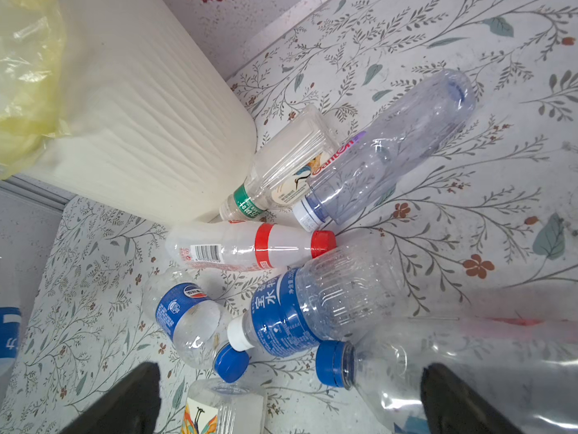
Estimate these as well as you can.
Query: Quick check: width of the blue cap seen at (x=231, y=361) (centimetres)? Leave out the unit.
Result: 3.2
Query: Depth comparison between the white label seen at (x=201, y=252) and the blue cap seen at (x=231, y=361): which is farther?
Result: white label
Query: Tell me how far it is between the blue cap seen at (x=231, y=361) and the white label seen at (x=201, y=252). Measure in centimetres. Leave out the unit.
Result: 11.3
